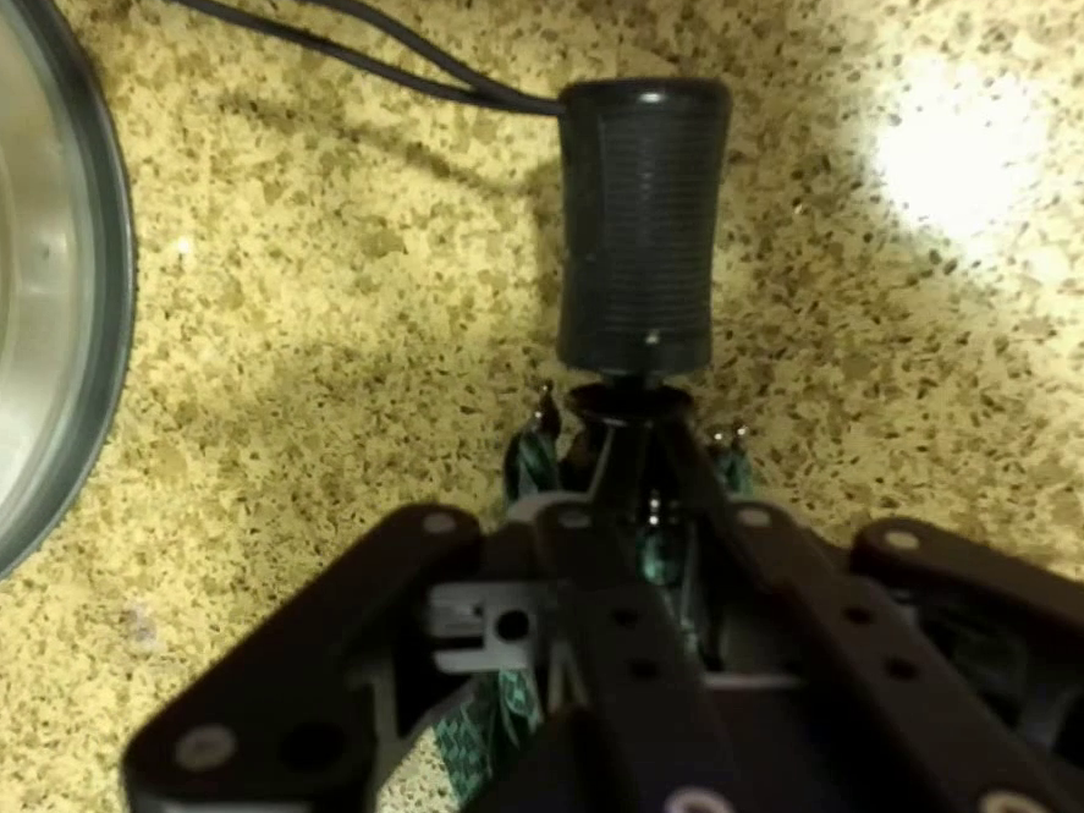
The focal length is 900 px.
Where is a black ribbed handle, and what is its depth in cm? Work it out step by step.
Pixel: (644, 126)
Edge pixels: (642, 376), (645, 80)
Size in pixels = sqrt((645 - 642)^2 + (376 - 80)^2) = 296 px
Actual size ≈ 5.2 cm
Depth = focal length * actual size / size in pixels = 900 * 5.2 / 296 = 15.8 cm
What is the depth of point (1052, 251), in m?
0.226
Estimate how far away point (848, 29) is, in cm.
23.0
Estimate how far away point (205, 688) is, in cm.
9.4
